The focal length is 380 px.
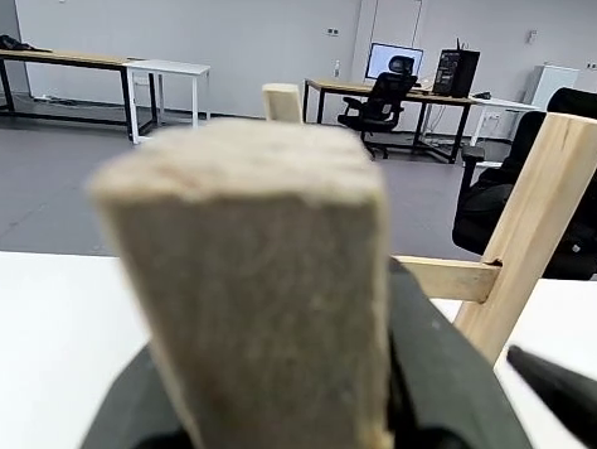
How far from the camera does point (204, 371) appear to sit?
2.05 inches

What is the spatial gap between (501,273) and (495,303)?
0.74 inches

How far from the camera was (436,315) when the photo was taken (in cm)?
6.7

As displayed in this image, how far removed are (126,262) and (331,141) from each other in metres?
0.036

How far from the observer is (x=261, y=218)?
4.6 cm

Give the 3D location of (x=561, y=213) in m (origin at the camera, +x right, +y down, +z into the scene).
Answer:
(0.142, -0.005, 0.217)

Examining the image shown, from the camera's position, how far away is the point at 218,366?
51 mm

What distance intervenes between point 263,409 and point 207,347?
1.3 cm

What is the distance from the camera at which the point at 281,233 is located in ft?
0.153

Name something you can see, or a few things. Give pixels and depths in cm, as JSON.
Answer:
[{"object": "wooden leg", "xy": [247, 305], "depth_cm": 4.8}]

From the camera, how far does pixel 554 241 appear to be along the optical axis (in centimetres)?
22.3

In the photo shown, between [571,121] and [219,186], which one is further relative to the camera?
[571,121]

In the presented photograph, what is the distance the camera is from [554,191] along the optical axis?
0.213 meters

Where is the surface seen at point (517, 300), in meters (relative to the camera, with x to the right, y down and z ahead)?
(0.131, 0.046, 0.236)

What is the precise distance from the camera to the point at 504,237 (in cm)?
24.1

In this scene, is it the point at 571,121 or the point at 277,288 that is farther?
the point at 571,121

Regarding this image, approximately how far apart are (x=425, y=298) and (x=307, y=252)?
0.034 metres
